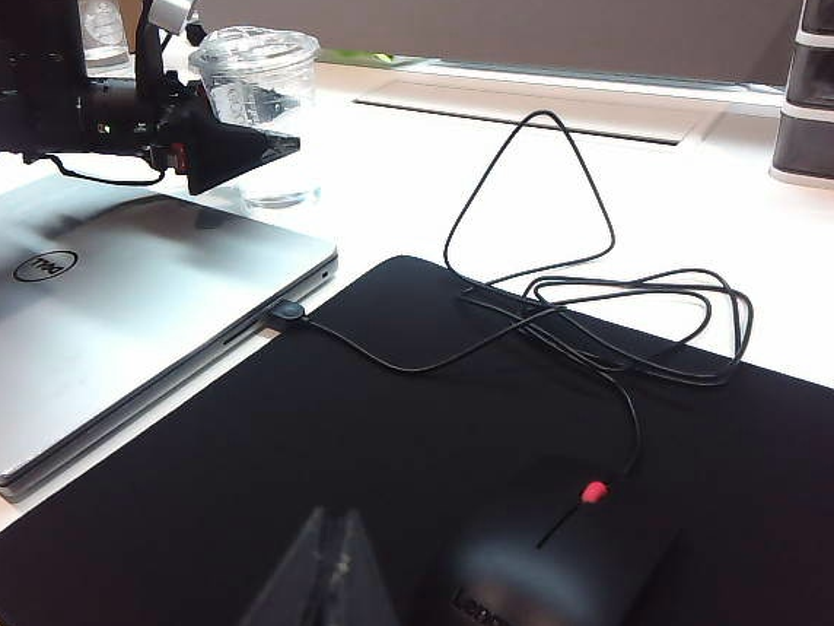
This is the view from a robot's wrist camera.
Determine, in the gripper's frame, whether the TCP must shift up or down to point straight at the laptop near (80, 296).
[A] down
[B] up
A
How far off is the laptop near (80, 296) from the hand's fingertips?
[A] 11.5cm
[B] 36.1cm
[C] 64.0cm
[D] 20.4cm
B
